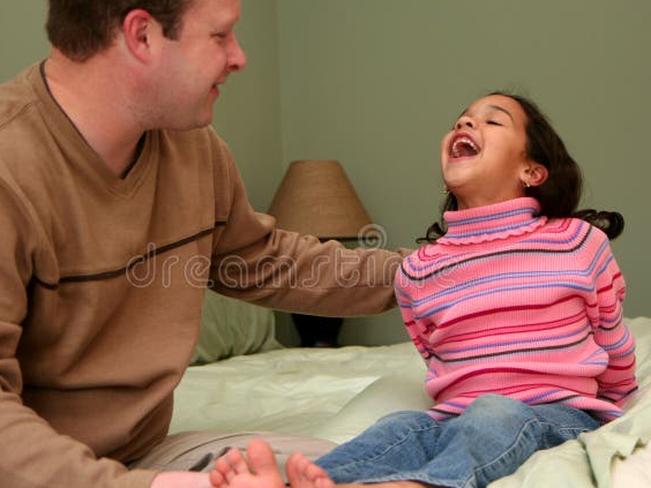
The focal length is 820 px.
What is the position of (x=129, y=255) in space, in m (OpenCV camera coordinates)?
(-0.27, 0.02, 1.13)

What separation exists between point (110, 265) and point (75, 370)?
0.15 metres

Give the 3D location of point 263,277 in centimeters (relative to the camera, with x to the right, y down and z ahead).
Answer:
(-11, 6, 147)

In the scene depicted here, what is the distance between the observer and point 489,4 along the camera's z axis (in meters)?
3.19

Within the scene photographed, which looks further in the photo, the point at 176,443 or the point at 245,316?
the point at 245,316

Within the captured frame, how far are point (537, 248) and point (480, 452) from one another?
429mm

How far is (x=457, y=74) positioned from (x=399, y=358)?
1.44 metres

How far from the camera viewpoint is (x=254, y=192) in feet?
11.2

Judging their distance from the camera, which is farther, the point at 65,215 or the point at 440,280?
the point at 440,280

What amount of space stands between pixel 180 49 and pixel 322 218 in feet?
6.44

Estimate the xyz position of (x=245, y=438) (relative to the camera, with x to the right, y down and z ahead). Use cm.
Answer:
(-12, 29, 119)

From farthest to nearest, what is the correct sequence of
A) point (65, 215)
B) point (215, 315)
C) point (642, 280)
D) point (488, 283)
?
point (642, 280) > point (215, 315) > point (488, 283) > point (65, 215)

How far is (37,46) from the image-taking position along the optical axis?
2236mm

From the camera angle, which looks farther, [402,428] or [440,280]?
[440,280]

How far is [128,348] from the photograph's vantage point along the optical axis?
1.13m

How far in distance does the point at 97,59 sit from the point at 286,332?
8.31 feet

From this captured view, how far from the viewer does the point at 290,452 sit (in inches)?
44.3

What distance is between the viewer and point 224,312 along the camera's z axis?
2.47 metres

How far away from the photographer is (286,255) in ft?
4.86

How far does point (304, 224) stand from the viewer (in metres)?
3.04

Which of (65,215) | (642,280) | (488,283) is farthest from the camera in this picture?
(642,280)

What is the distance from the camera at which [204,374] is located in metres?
2.14

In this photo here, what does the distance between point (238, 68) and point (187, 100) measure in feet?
0.34
